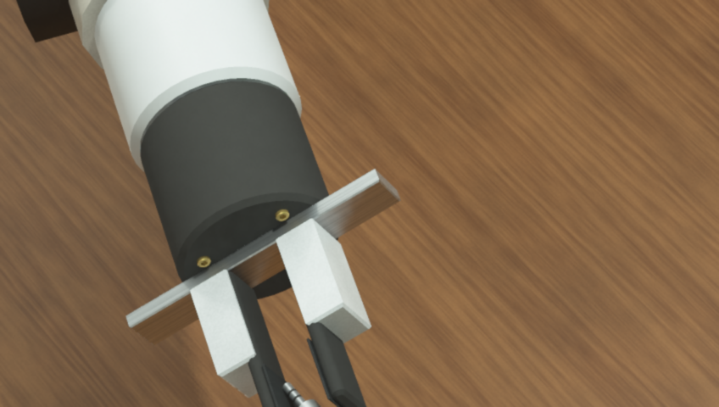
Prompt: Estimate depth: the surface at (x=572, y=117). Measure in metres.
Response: 1.28

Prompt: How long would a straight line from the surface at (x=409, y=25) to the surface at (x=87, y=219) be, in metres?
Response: 0.18

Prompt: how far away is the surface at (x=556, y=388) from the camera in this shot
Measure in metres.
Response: 1.20

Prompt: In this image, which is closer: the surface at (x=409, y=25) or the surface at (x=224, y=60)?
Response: surface at (x=224, y=60)

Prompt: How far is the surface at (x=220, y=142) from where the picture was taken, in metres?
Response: 0.99

